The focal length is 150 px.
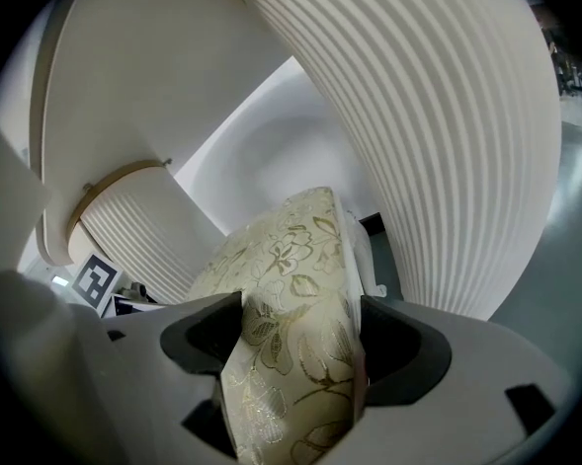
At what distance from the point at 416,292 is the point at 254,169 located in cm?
62.6

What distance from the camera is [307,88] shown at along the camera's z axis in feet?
1.19

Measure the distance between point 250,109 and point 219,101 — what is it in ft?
0.47

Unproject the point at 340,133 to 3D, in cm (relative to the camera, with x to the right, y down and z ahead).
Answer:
(16.4, -33.2, 42.7)

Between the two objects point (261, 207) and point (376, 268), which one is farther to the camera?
point (261, 207)

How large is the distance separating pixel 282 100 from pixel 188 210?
18.34 inches

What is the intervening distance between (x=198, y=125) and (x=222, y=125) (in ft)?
0.50

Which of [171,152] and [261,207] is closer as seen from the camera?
[171,152]

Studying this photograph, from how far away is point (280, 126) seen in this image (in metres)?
0.45

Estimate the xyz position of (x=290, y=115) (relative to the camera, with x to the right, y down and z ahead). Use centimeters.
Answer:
(-0.8, -39.8, 42.4)

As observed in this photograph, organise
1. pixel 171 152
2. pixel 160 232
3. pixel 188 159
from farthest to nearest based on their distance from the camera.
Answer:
pixel 188 159
pixel 171 152
pixel 160 232

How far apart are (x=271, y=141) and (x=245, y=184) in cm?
20.9

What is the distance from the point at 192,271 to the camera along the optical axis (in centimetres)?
31.3

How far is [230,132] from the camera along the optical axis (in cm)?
48.9

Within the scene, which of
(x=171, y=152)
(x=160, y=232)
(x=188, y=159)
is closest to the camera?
(x=160, y=232)

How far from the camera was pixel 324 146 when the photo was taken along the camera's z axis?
463 millimetres

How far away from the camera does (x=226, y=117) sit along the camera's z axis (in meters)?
0.41

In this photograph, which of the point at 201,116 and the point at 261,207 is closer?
the point at 201,116

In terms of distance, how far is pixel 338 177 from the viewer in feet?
1.67

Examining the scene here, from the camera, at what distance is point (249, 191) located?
620 millimetres

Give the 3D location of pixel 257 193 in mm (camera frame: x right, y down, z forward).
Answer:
(-145, -168, 618)

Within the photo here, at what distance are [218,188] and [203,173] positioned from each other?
0.342ft

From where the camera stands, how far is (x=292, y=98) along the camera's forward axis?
0.39 metres
